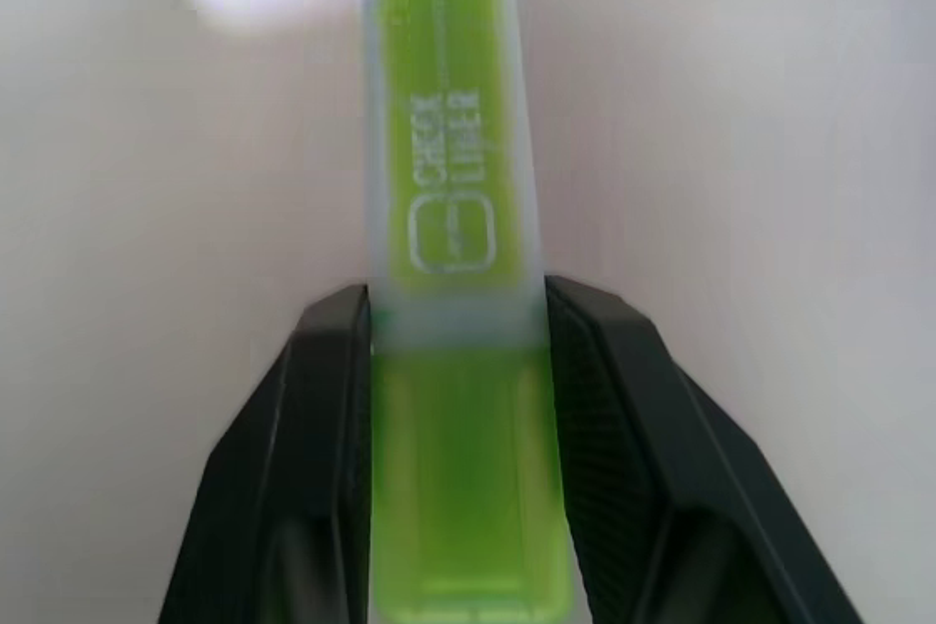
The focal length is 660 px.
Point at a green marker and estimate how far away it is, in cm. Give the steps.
Location: (471, 534)
Edge pixels: (372, 262), (539, 255)
Span in the image = sqrt((539 - 372)^2 + (262 - 255)^2) = 167 px
Physical span ≈ 2.2 cm
Depth = focal length * physical span / span in the image = 660 * 2.2 / 167 = 8.7 cm
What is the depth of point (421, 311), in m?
0.086
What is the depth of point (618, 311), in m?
0.076
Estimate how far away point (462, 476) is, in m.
0.082
